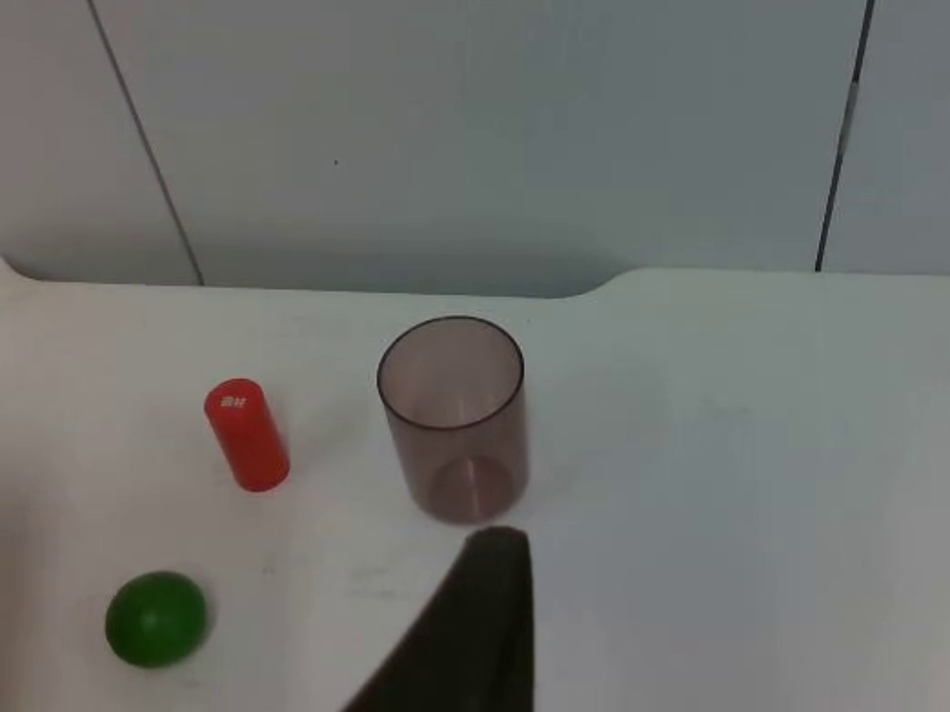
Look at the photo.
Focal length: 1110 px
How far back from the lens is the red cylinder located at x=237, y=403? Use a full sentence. Seen from the camera, the red cylinder located at x=237, y=403 lies at a depth of 56.1 centimeters.
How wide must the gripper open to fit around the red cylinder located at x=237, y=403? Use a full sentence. Side to side, the width of the red cylinder located at x=237, y=403 is about 2.8 centimeters.
